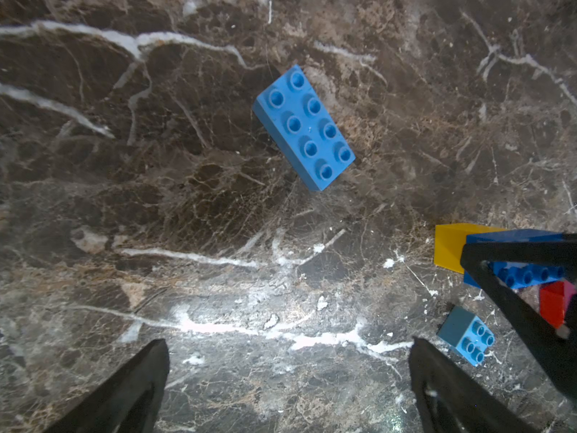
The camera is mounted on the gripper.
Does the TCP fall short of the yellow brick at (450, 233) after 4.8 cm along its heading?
yep
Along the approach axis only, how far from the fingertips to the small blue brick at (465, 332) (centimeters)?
About 7.7 cm.
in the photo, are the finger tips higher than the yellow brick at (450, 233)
Nope.
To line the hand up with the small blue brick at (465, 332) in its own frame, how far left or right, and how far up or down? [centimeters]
The gripper should go 14.9 cm right and 8.4 cm down.
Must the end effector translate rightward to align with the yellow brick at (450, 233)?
yep
